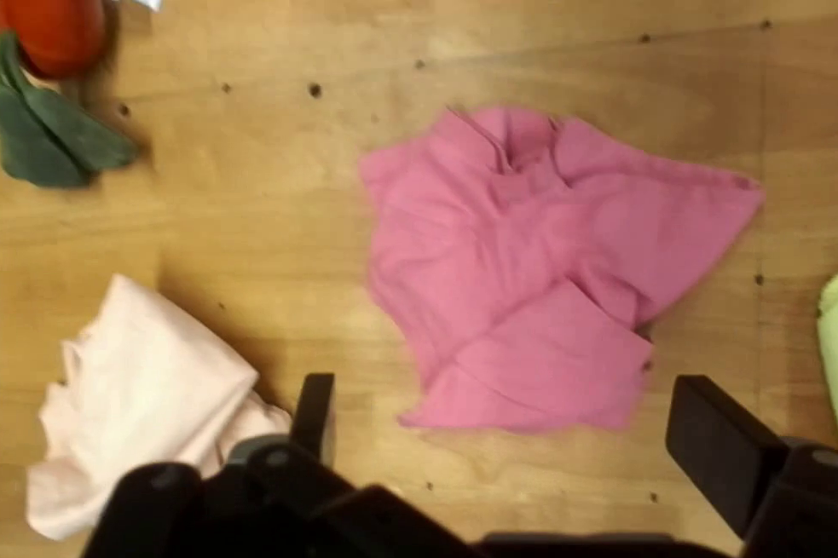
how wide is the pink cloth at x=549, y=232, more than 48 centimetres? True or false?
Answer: false
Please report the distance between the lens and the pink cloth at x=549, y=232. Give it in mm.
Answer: 388
